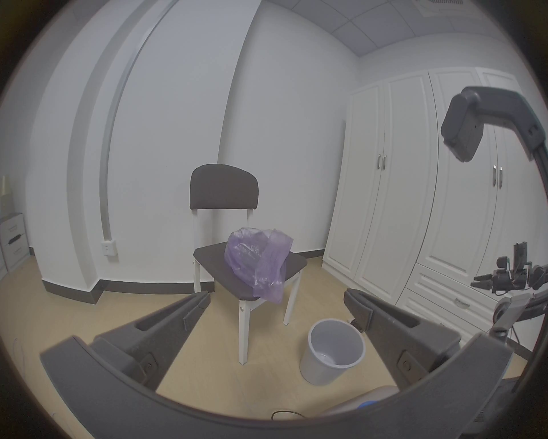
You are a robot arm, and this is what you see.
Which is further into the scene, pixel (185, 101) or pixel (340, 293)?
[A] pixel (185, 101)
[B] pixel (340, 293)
B
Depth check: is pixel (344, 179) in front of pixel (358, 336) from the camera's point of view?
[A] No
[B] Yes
A
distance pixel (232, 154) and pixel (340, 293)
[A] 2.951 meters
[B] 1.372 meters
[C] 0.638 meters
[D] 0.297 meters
B
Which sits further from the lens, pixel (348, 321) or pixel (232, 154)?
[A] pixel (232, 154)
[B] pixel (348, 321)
A
